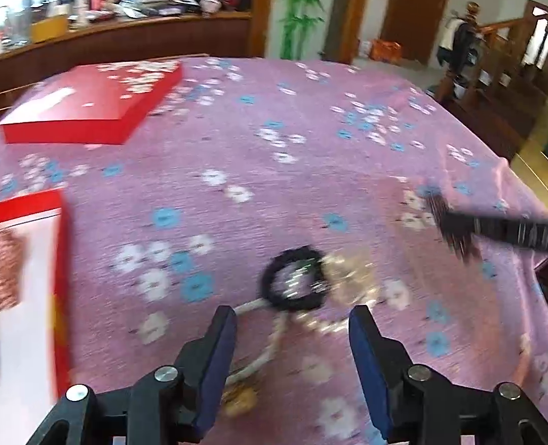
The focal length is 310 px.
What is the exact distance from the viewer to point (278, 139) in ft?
1.242

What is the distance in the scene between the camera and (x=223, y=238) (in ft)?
0.841

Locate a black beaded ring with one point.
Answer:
(293, 279)

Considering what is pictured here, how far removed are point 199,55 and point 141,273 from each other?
0.676 metres

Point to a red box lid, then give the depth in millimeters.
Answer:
[93,108], 338 millimeters

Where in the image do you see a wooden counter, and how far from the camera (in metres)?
[119, 36], 0.596 metres

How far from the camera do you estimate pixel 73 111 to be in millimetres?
333

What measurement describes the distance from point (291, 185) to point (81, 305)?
22.4 centimetres

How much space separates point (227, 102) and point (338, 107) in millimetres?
179

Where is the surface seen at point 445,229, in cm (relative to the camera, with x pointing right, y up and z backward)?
(12.2, -0.4, -19.8)

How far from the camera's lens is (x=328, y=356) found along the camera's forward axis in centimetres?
19.1

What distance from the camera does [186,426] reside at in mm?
64

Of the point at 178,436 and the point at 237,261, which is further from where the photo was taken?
the point at 237,261

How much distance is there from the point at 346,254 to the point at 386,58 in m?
4.296

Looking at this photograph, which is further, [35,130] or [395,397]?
[35,130]

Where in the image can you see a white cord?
(273, 341)

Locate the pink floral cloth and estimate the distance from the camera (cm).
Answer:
[245, 177], 31.5 cm

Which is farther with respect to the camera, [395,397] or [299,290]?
[299,290]

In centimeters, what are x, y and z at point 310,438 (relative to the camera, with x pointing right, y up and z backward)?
(2.0, -12.7, -15.0)

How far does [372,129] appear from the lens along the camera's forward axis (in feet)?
1.423

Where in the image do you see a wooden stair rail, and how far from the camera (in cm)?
[489, 46], 205.7 cm

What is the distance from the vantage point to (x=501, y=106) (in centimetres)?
210.6

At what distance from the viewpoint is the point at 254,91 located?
0.480 metres
